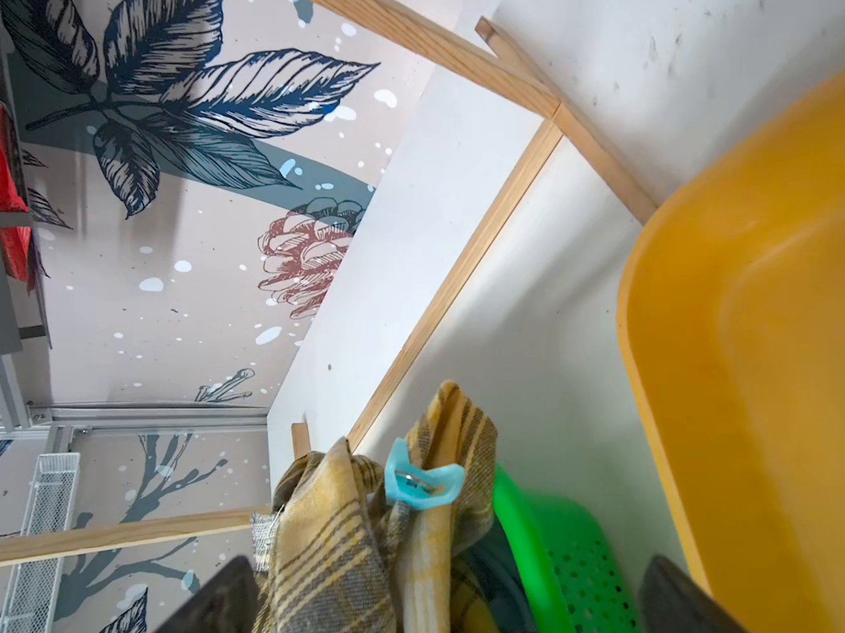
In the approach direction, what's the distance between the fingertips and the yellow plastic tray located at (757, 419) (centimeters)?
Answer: 9.1 centimeters ahead.
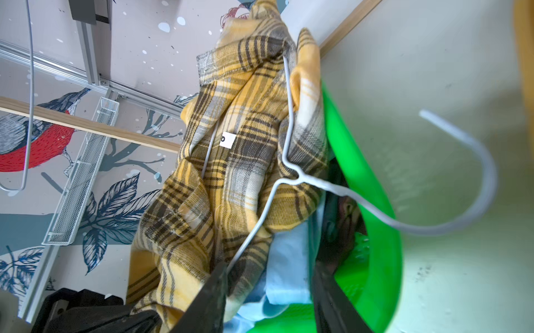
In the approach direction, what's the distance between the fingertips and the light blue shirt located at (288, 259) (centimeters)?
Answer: 4.2 centimeters ahead.
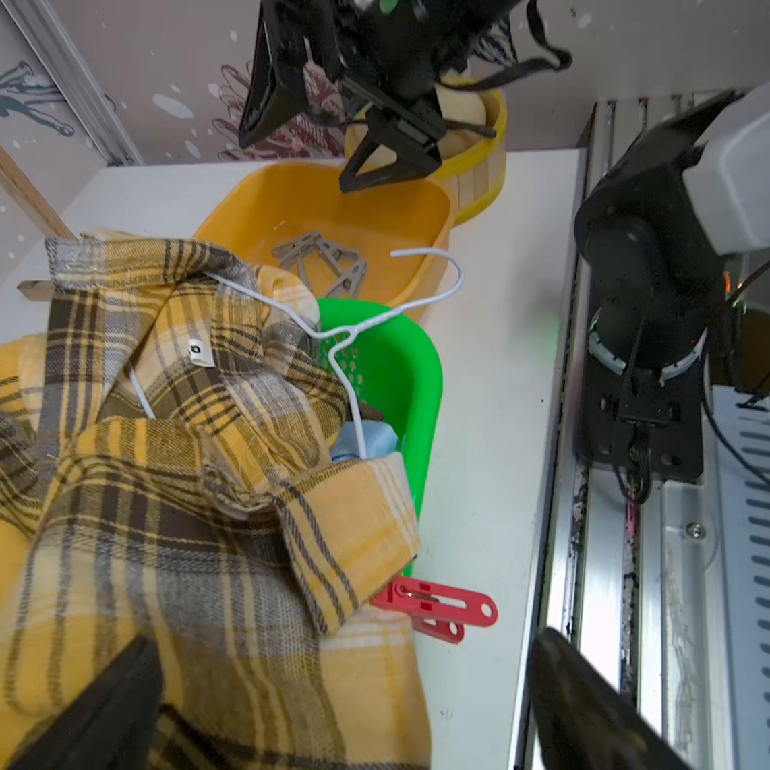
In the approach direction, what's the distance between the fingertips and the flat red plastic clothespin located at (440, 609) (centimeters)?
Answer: 6.7 centimeters ahead.
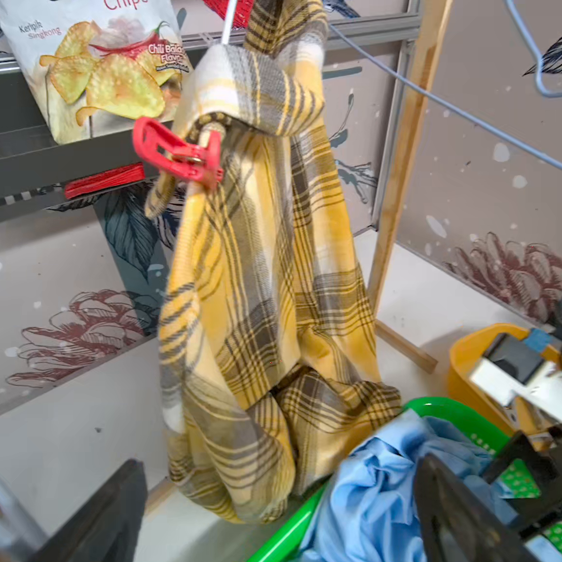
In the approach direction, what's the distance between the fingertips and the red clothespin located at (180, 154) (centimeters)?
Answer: 7.1 centimeters ahead.
